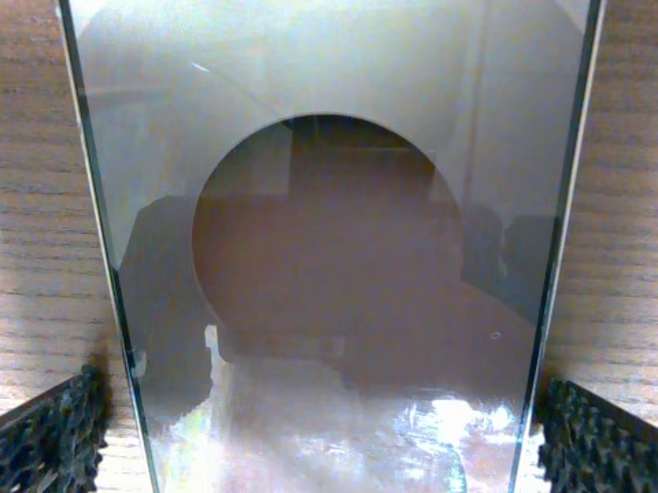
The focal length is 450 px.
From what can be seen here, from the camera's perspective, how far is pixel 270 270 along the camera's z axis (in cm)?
7.8

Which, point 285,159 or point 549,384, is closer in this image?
point 285,159

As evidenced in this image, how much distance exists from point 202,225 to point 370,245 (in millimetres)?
29

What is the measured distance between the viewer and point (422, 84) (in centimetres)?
6.7

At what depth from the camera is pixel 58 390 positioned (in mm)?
83

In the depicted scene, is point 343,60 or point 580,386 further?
point 580,386

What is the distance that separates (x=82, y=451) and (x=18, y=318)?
30 millimetres

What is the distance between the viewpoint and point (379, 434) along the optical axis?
88mm

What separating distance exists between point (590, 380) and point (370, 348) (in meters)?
0.050

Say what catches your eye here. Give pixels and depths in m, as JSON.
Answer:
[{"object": "glossy phone", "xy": [329, 245], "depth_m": 0.076}]

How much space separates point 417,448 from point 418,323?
28 mm

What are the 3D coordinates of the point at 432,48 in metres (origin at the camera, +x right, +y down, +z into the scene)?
(0.015, -0.029, 0.066)

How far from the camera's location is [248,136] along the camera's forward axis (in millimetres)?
71

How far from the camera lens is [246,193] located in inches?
2.90

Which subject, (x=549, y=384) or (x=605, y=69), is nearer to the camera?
(x=605, y=69)

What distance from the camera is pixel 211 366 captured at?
0.084m

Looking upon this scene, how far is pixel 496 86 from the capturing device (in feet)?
0.222

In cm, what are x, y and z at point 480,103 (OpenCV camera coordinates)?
(2.3, -2.2, 6.8)
